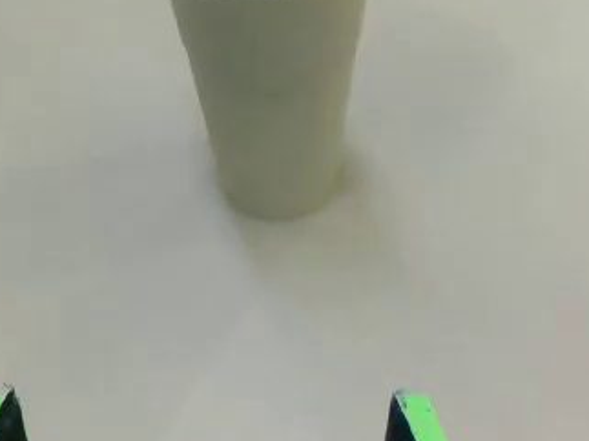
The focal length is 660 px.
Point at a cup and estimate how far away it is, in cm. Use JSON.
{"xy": [265, 46], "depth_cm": 24.9}
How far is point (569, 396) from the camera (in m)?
0.281
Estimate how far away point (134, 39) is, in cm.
45.9
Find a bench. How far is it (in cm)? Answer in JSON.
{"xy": [535, 210], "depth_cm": 34.2}
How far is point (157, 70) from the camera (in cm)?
43.7
